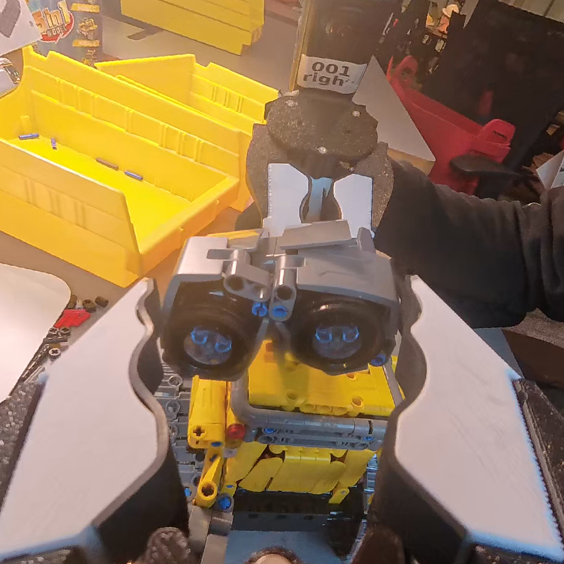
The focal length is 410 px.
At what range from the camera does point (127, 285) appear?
37.0 centimetres

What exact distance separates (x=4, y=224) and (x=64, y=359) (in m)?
0.351

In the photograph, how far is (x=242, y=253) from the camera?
13.7 centimetres

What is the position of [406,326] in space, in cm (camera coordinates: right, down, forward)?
(3.7, 1.4, 12.1)

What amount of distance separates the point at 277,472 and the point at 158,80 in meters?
0.588

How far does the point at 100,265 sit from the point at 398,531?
35.1 cm

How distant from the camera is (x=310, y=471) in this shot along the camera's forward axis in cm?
20.3

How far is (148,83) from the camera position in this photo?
599 millimetres

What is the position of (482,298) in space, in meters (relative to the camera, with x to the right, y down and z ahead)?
(0.222, 0.021, 0.450)

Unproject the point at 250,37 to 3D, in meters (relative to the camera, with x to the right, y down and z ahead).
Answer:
(-0.066, -0.519, 0.944)

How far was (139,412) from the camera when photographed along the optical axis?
0.260 feet

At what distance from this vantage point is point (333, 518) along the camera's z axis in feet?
0.753

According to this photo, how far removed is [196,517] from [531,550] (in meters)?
0.123

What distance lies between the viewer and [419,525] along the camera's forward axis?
0.213ft

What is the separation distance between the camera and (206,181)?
499 millimetres

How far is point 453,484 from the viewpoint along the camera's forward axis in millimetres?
65
